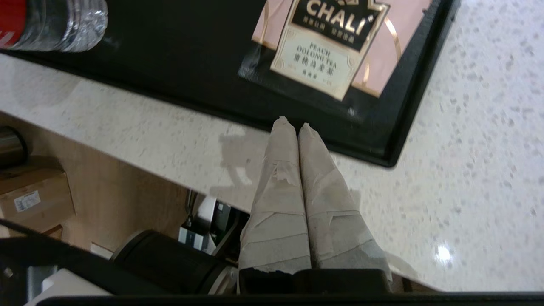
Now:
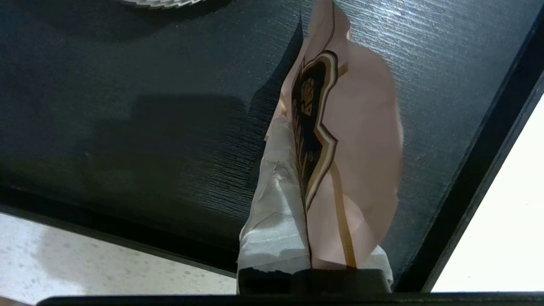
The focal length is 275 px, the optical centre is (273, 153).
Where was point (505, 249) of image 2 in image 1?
[489, 114]
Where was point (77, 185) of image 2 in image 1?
[170, 77]
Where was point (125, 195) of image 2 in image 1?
[195, 81]
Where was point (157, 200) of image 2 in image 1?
[214, 83]
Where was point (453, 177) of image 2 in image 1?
[423, 43]
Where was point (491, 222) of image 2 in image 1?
[471, 88]
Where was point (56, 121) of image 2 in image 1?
[159, 35]
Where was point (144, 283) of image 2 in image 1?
[208, 152]
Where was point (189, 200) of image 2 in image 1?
[233, 82]
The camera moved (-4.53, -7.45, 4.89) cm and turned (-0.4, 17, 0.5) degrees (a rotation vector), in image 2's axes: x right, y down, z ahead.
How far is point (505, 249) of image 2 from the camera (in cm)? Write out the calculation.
In image 1: (489, 114)
Lens distortion: small
Without the rotation = (489, 114) rotated by (0.4, -17, -0.5) degrees = (379, 117)
Shift in y = 117 - 249 = -132 px
Pixels from centre = 117 - 153 = -36 px
Depth = (focal length · move down - pixels from centre · move ahead) / shift = (275 · (-7.45) - (-36) · 4.89) / (-132) = (-2048.75 - (-176.04)) / (-132) = -1872.71 / (-132) = 14.2 cm
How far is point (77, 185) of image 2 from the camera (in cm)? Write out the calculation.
In image 1: (170, 77)
Lens distortion: small
Without the rotation = (170, 77) rotated by (0.4, -17, -0.5) degrees = (60, 62)
Shift in y = 62 - 185 = -123 px
Pixels from centre = 62 - 153 = -91 px
Depth = (focal length · move down - pixels from centre · move ahead) / shift = (275 · (-7.45) - (-91) · 4.89) / (-123) = (-2048.75 - (-444.99)) / (-123) = -1603.76 / (-123) = 13.0 cm
